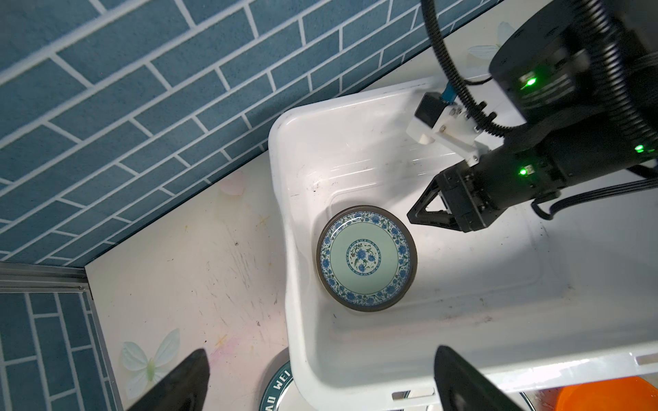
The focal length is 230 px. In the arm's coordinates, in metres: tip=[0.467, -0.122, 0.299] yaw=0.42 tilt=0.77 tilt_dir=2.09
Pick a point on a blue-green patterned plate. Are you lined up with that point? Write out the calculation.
Blue-green patterned plate: pixel (366, 259)
Where the gripper would land if lowered straight down: (335, 315)
Offset right in the picture ≈ 0.053 m
Offset up in the picture ≈ 0.078 m
Picture right, in the arm's axes = (cos(yaw), sin(yaw)) = (cos(0.42), sin(0.42)) = (0.913, 0.408)
Picture up, in the arm's axes = (-sin(yaw), cos(yaw)) = (-0.408, 0.913)
Move = offset right × picture right + offset up × picture up = 0.053 × (0.913, 0.408) + 0.078 × (-0.408, 0.913) = (0.017, 0.093) m
Target = tip + move = (0.467, -0.122) + (0.017, 0.093) = (0.484, -0.029) m
Distance to move = √(0.017² + 0.093²) = 0.095 m
Lined up (within 0.02 m)? 0.095 ≥ 0.02, so no
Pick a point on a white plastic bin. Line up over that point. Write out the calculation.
White plastic bin: pixel (533, 293)
Where the gripper would land if lowered straight down: (335, 315)
Offset right in the picture ≈ 0.299 m
Offset up in the picture ≈ 0.029 m
Picture right, in the arm's axes = (cos(yaw), sin(yaw)) = (cos(0.42), sin(0.42)) = (0.913, 0.408)
Picture up, in the arm's axes = (-sin(yaw), cos(yaw)) = (-0.408, 0.913)
Move = offset right × picture right + offset up × picture up = 0.299 × (0.913, 0.408) + 0.029 × (-0.408, 0.913) = (0.261, 0.148) m
Target = tip + move = (0.467, -0.122) + (0.261, 0.148) = (0.728, 0.026) m
Distance to move = √(0.261² + 0.148²) = 0.300 m
Already lined up (within 0.02 m)? 0.300 ≥ 0.02, so no
